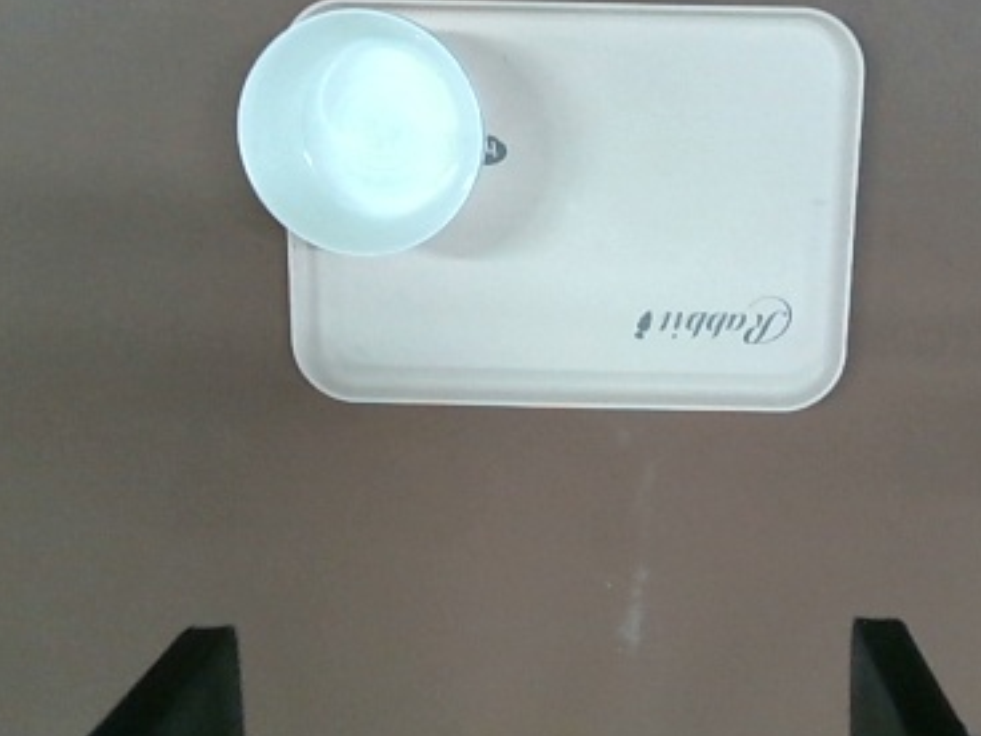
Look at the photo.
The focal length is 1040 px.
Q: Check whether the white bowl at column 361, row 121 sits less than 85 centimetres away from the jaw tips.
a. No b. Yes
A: b
